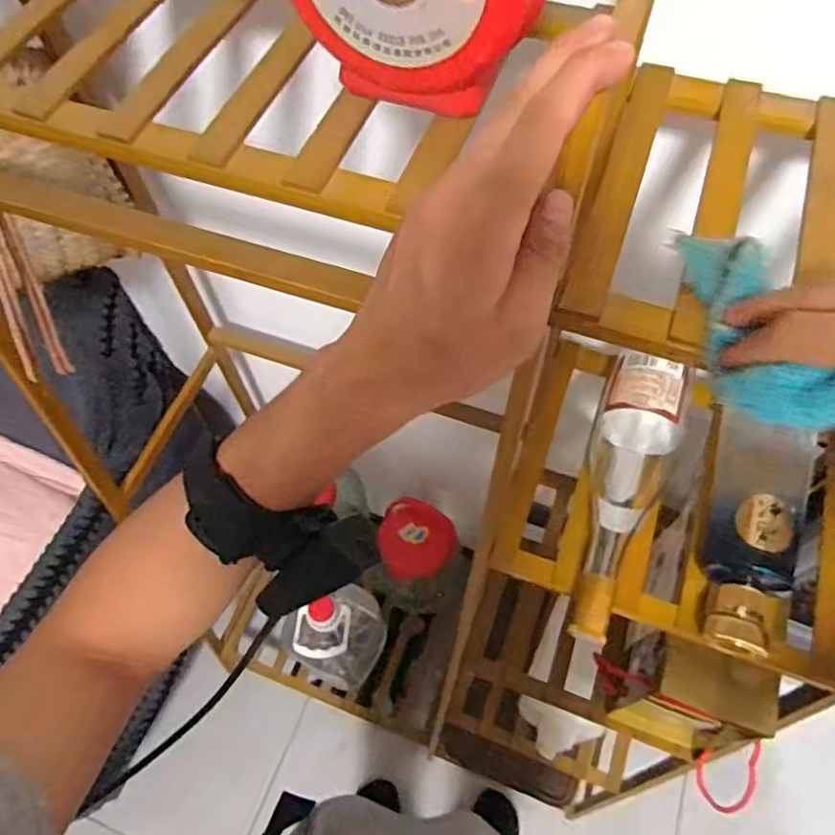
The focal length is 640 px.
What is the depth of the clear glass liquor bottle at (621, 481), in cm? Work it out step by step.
Opposite edges: (660, 357), (576, 636)
Real span: about 24.7 cm
Span in the image = sqrt((660 - 576)^2 + (636 - 357)^2) = 291 px
Distance from the camera = focal length * real span / span in the image = 640 * 24.7 / 291 = 54.3 cm
